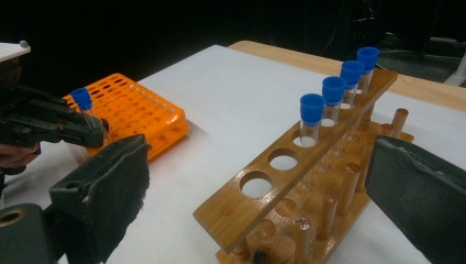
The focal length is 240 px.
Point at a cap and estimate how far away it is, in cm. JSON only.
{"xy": [311, 101], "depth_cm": 16.7}
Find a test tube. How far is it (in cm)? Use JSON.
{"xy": [79, 95], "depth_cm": 24.0}
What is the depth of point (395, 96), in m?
0.348
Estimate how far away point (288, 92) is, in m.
0.403
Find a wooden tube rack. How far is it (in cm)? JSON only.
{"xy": [247, 222], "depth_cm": 14.5}
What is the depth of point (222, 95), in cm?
43.5
